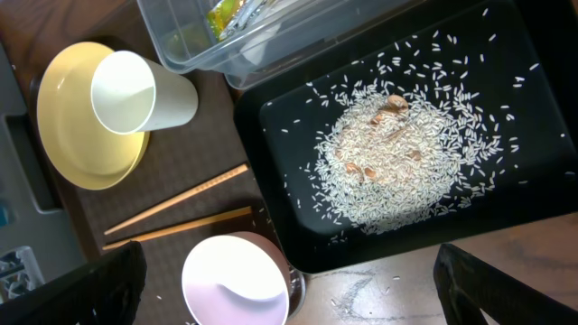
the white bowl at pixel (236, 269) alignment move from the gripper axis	Left 5.9 cm, down 18.4 cm.
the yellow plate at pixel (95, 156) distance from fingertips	39.5 cm.
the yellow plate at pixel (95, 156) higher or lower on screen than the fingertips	Higher.
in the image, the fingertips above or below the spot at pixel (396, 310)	Above.
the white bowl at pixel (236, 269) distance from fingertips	26.7 cm.
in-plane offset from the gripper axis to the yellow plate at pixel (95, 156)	Left 25.9 cm, down 8.6 cm.
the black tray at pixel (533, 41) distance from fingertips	27.9 cm.
